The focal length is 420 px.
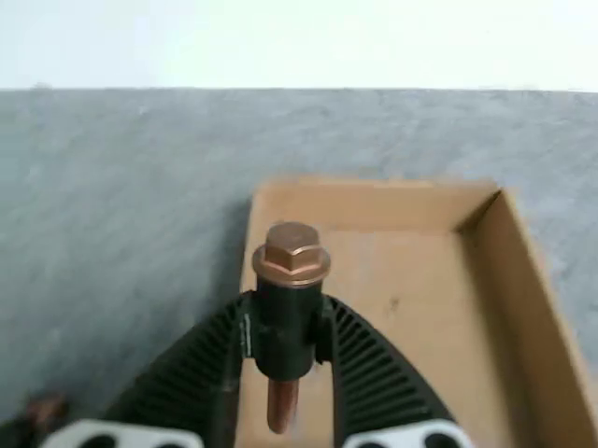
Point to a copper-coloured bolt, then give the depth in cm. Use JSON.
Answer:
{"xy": [291, 254], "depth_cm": 10.8}

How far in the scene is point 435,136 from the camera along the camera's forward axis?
1.197 feet

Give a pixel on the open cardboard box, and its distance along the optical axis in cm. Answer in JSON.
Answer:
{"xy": [522, 308], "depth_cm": 22.9}

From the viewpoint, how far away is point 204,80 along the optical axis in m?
0.389

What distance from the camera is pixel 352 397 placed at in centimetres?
8.7

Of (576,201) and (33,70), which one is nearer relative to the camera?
(576,201)

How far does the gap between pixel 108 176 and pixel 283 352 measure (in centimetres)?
25.3

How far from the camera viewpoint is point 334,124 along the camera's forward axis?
1.217ft

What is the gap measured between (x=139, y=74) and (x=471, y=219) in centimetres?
30.8

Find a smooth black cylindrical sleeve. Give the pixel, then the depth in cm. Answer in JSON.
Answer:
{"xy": [283, 342], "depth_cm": 11.8}

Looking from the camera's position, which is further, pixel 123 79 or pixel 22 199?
pixel 123 79

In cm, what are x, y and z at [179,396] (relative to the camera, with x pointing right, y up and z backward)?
(-2.6, -3.4, -8.4)

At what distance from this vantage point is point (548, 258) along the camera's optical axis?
0.279 meters

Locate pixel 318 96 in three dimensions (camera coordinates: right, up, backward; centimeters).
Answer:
(0.8, 12.2, -40.0)

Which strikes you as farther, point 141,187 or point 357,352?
point 141,187

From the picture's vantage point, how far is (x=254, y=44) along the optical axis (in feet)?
1.208

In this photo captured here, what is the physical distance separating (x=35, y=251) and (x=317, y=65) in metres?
0.271

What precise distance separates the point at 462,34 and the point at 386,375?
366 mm

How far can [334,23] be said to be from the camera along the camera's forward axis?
36.1 cm

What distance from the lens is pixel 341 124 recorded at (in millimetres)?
371
